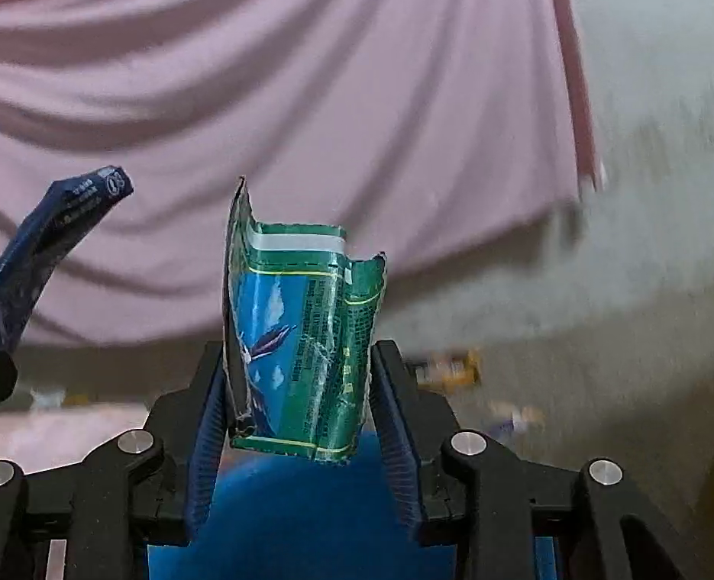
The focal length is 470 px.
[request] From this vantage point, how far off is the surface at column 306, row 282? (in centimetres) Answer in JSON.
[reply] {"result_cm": 11.1}
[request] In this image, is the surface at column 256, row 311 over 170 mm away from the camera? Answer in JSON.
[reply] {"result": false}
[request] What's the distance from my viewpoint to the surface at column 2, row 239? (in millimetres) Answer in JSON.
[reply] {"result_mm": 924}
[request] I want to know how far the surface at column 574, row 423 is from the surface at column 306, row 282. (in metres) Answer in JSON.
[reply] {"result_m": 0.996}
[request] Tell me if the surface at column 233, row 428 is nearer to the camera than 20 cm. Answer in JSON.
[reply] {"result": true}
